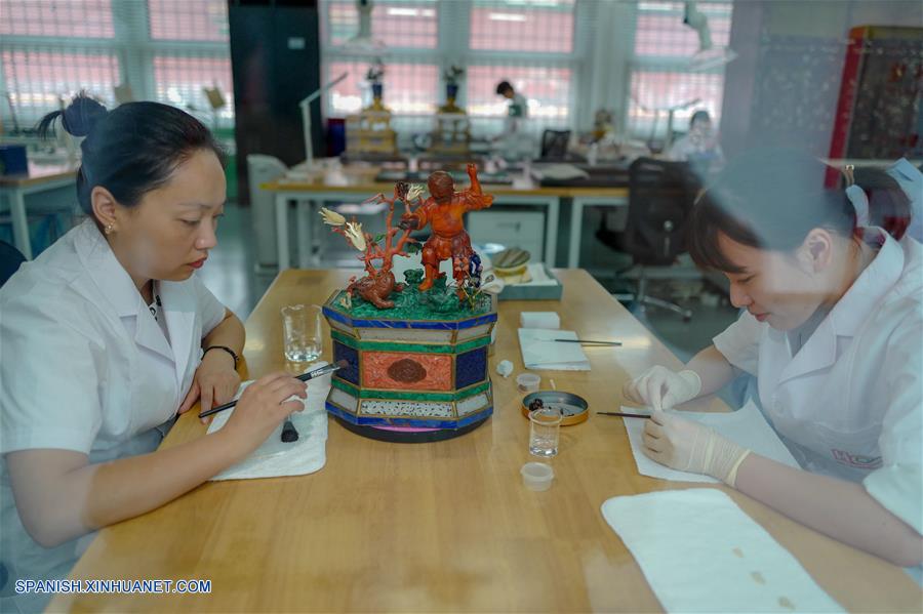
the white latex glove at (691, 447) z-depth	0.98 meters
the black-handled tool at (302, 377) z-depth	1.08 meters
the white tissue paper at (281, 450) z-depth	1.02 meters
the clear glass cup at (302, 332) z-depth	1.38 meters
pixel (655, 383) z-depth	1.15 meters
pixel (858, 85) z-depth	1.33 meters
